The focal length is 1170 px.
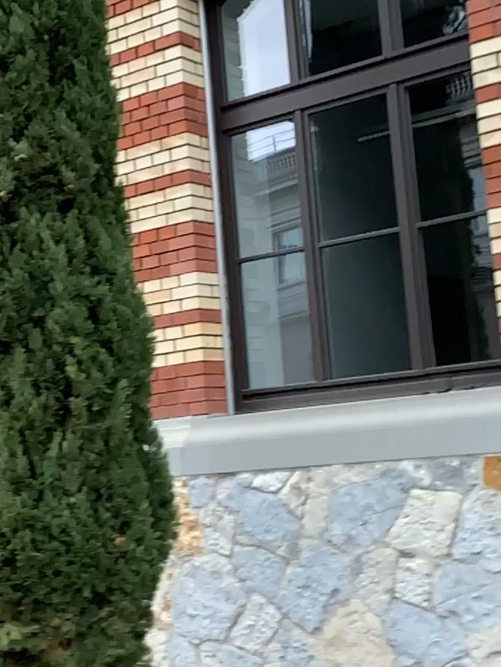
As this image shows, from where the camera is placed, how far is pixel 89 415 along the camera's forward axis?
463 cm

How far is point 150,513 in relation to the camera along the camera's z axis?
4862mm

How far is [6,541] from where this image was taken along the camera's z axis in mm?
4546

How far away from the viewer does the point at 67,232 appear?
461 centimetres

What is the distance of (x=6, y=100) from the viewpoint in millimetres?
4614

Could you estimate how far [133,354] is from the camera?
15.6 ft

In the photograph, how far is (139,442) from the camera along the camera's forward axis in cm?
481
